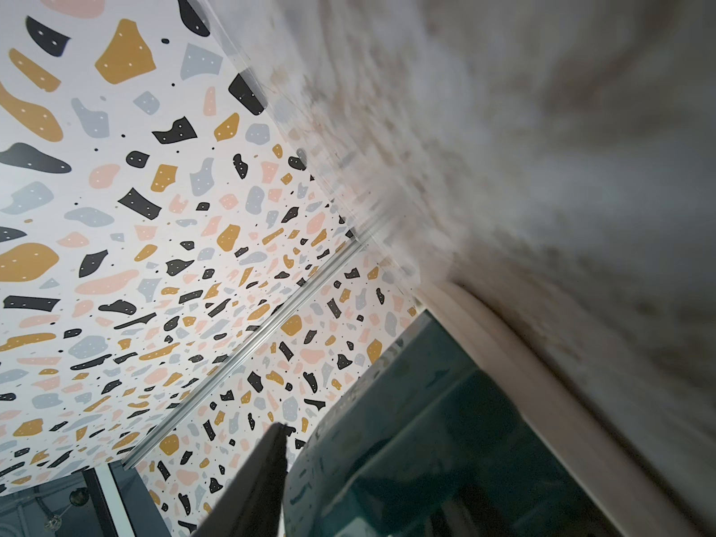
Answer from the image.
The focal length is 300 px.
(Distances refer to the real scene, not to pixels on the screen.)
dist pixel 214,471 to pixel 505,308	105.3 cm.
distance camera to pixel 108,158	32.1 cm.
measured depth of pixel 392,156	7.8 cm.
